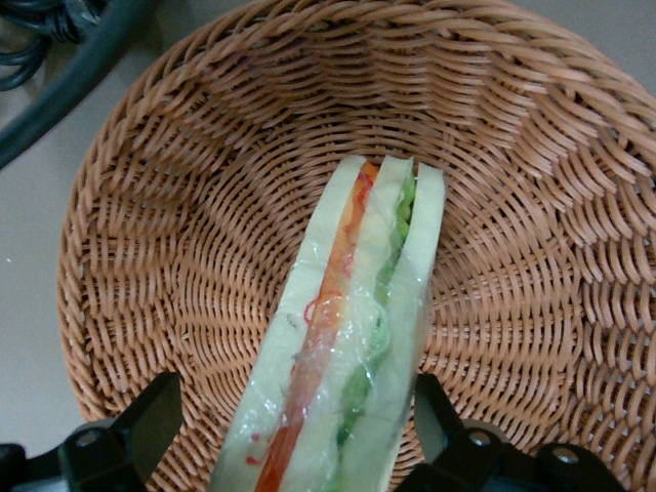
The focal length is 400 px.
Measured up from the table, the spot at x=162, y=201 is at 1.1 inches.
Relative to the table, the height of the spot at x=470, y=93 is 1.3 inches.
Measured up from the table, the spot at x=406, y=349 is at 3.3 inches.
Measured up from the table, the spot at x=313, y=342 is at 3.6 inches.
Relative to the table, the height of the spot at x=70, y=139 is 0.0 inches.
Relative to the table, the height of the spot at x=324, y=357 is 3.7 inches.
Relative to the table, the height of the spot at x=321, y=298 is 3.3 inches.
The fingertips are 2.6 inches off the table.
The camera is 8.3 inches above the table.
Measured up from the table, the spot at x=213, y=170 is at 0.6 inches.
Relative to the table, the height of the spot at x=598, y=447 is 1.3 inches.
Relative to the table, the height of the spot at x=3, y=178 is 0.0 inches.
